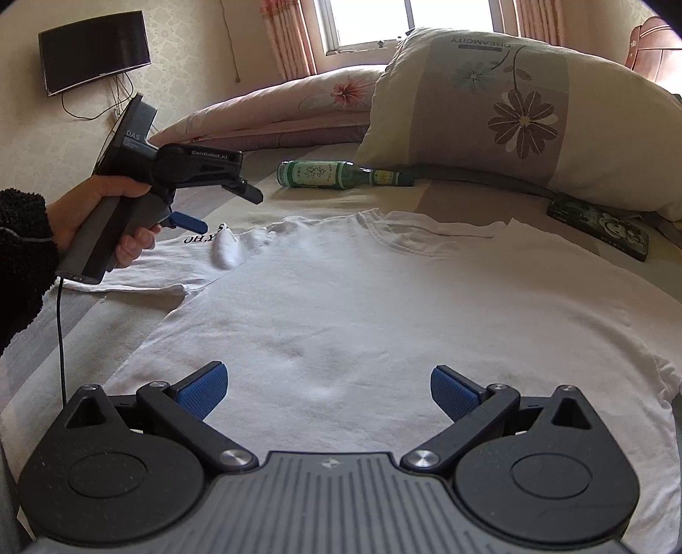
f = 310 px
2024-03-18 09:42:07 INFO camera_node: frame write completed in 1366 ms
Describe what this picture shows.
A white shirt lies spread on a bed with a green bottle and a large pillow behind it, while a hand holds a black gripper device at the left and another gripper's jaws show at the bottom.
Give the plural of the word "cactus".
Cacti or cactuses
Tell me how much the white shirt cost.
The photo doesn't show what the shirt cost, so I can't tell.
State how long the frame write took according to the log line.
The frame write took 1366 ms.
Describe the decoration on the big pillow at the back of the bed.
It has a large dark flower with many petals printed on a brownish band.
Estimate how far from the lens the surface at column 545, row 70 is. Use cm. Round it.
31
